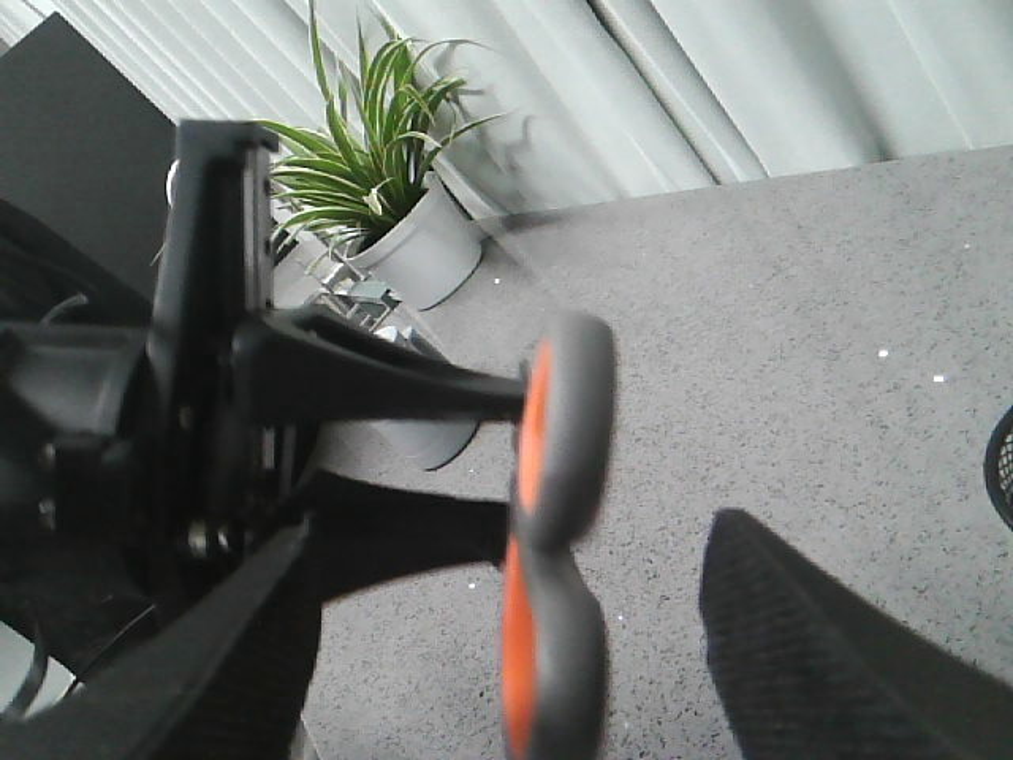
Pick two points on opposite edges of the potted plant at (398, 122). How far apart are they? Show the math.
Real size ~ 29.6 cm
Endpoints: (345, 254), (430, 44)
Apparent size = sqrt((430 - 345)**2 + (254 - 44)**2) = 227 px
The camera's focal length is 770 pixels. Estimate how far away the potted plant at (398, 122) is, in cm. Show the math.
Depth = focal length * real size / apparent size = 770 * 29.6 / 227 = 100.4 cm
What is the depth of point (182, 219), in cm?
18.3
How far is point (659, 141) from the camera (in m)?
0.829
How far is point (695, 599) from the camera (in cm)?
45.3
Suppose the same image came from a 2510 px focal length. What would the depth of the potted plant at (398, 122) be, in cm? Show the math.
Depth = focal length * real size / apparent size = 2510 * 29.6 / 227 = 327.3 cm
